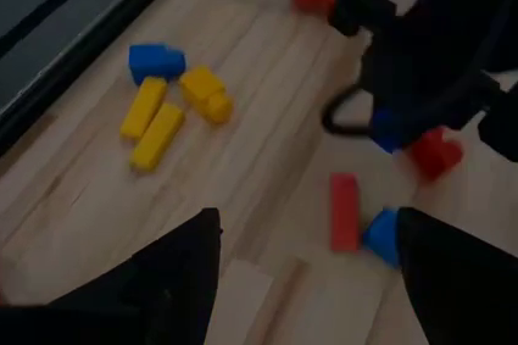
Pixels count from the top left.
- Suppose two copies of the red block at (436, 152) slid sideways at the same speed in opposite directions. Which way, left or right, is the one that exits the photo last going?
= left
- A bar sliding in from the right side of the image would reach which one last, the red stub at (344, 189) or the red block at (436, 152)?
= the red stub
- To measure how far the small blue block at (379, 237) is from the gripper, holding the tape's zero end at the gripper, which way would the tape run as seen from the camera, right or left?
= right
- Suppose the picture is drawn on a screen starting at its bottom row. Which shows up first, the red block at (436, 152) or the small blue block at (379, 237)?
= the small blue block
